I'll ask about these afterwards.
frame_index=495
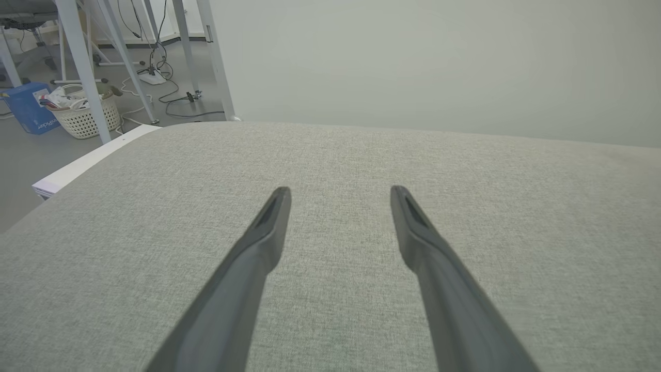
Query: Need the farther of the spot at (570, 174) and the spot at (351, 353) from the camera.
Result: the spot at (570, 174)
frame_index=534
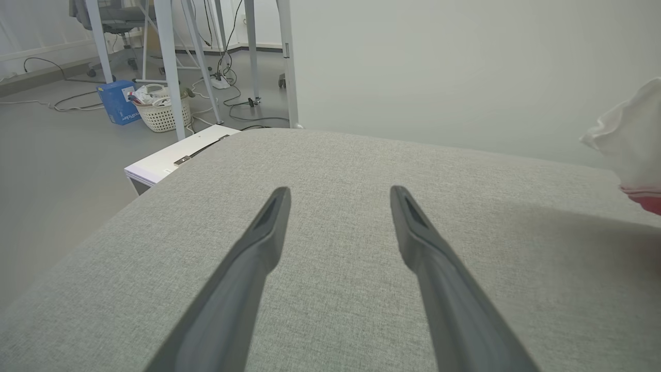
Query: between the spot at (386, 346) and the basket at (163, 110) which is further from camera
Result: the basket at (163, 110)
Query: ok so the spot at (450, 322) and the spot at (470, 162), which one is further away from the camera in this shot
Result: the spot at (470, 162)
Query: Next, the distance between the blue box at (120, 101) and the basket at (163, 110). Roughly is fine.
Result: 31 cm
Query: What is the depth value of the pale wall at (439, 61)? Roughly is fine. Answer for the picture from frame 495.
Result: 50 cm
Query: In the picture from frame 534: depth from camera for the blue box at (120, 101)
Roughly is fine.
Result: 125 cm
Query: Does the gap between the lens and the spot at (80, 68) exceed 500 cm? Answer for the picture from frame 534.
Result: nope
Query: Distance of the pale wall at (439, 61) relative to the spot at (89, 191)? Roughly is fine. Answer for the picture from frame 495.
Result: 59 cm
